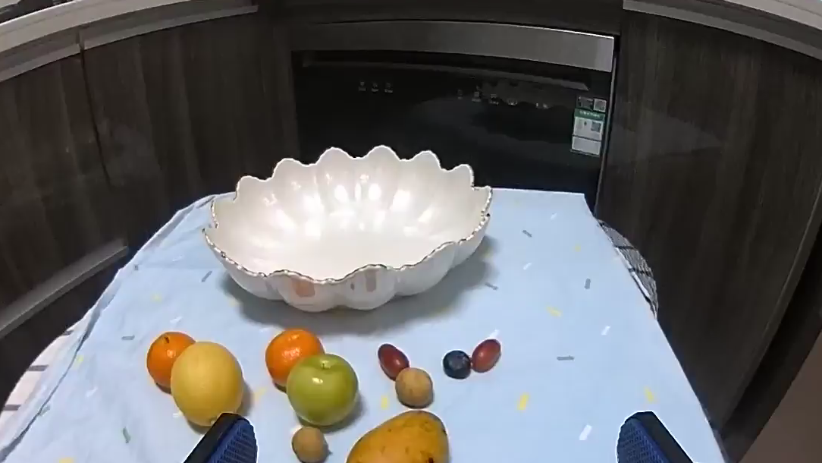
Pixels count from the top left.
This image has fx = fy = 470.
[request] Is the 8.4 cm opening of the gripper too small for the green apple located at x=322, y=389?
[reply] no
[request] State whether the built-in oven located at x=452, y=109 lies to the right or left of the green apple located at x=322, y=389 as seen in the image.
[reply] right
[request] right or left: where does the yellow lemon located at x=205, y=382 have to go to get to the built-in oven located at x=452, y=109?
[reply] right
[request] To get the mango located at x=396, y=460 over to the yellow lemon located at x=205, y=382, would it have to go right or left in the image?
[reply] left
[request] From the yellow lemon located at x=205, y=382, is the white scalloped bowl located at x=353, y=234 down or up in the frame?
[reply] up
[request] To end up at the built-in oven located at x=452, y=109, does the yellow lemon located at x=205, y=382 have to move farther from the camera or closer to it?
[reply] farther
